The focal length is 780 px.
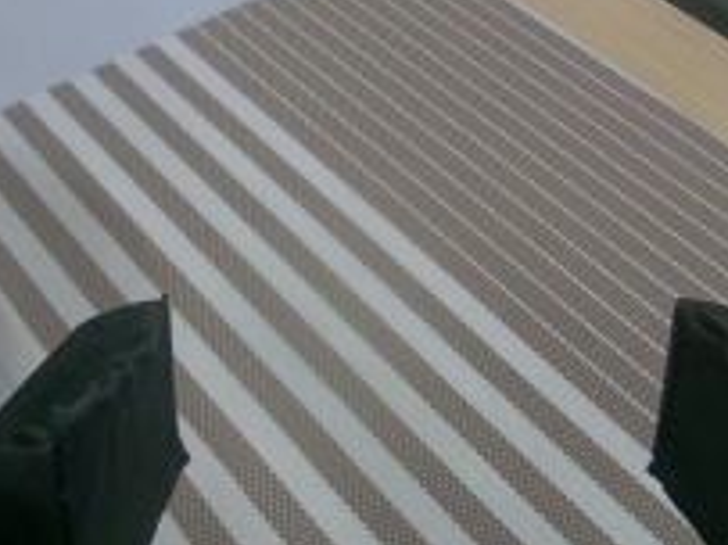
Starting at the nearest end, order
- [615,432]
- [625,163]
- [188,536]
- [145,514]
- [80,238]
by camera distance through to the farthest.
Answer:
[145,514]
[188,536]
[615,432]
[80,238]
[625,163]

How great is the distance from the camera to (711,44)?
441 mm

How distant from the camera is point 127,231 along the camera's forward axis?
1.008 feet

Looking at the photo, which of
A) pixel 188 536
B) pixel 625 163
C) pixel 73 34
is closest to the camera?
pixel 188 536

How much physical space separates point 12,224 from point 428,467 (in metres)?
0.187

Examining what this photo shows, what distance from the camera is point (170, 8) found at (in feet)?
1.288

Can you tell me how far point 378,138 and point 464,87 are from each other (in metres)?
0.055

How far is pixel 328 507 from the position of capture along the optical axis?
0.247 metres

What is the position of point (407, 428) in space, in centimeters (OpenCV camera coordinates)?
(1.5, 5.4, 26.5)

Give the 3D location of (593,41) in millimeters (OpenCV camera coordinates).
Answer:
(126, -126, 433)

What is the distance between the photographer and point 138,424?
0.081 meters

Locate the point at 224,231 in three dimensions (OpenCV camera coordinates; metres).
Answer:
(-0.056, -0.016, 0.311)

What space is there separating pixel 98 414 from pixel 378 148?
28.3cm

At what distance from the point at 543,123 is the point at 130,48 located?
198 mm

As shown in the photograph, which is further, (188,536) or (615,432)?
(615,432)

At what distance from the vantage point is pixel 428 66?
0.380m

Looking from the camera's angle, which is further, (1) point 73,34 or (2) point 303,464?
(1) point 73,34

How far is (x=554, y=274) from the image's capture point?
0.310m

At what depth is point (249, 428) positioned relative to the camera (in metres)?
0.261

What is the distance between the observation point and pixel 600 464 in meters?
0.262

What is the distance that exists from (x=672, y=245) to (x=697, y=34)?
18.5 cm

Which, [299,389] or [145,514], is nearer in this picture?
[145,514]

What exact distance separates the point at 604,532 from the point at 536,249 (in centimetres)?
11.5
